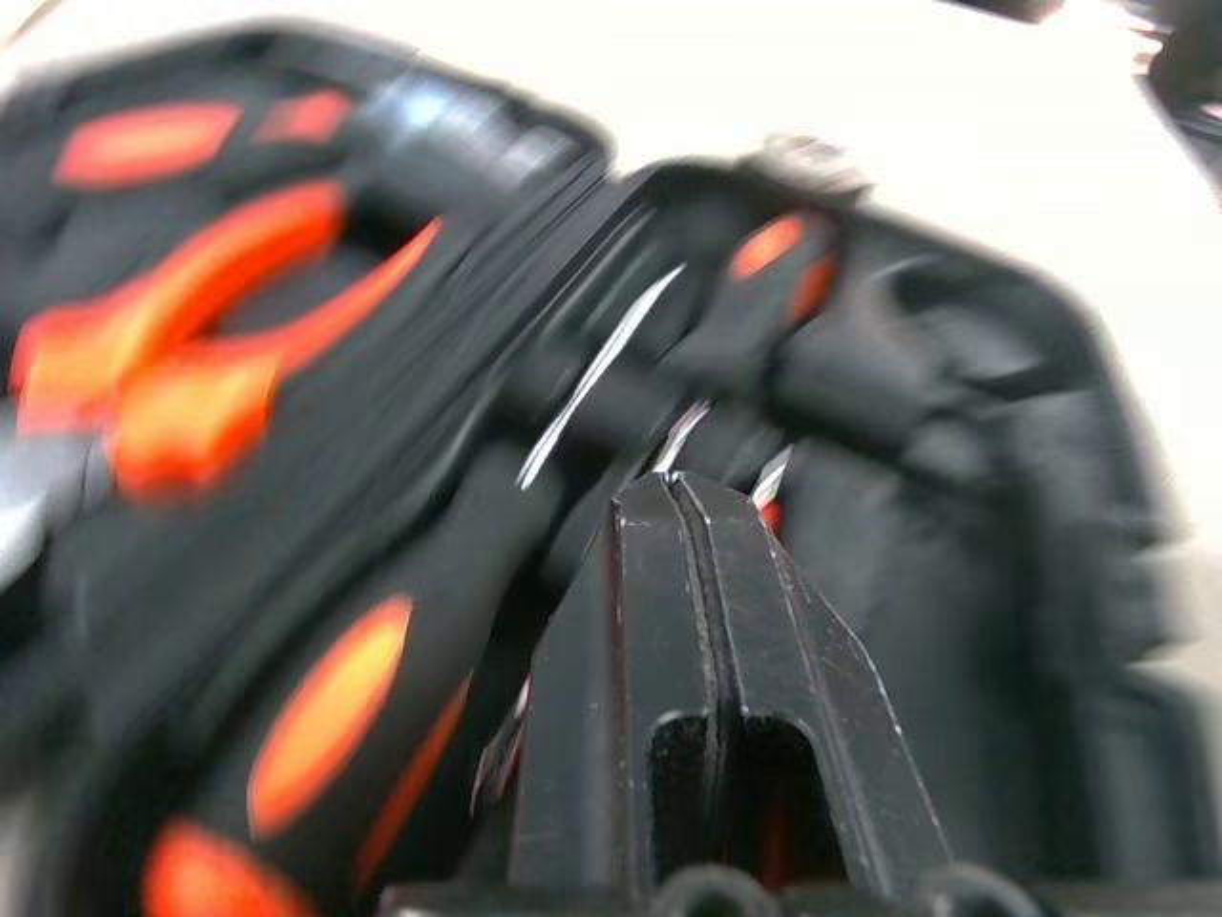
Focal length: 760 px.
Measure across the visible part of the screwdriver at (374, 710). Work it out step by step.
Physical size ≈ 2.5 cm
Opposite edges: (294, 656), (442, 757)
Apparent size = √((442 - 294)² + (757 - 656)²) = 179 px
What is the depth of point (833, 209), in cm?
22.5
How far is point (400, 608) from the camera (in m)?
0.11
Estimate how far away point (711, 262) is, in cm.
20.4
